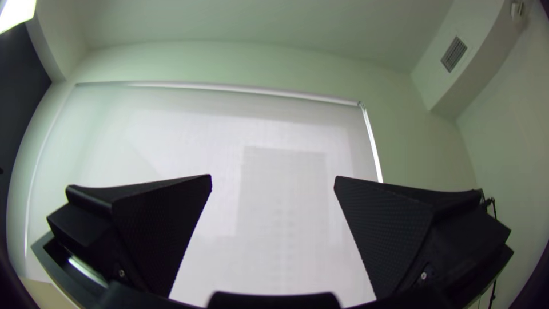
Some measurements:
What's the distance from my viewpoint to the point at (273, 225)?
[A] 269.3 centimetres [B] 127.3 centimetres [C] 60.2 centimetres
C
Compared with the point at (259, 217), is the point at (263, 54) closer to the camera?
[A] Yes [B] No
B
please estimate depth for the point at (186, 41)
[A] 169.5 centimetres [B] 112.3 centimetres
B
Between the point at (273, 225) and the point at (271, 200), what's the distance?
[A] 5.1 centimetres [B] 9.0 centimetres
B
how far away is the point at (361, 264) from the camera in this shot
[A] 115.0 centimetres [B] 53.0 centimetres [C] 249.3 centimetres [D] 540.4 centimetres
B
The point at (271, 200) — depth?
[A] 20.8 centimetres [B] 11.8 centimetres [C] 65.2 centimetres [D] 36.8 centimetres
C
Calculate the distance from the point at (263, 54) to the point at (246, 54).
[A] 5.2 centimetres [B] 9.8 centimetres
B
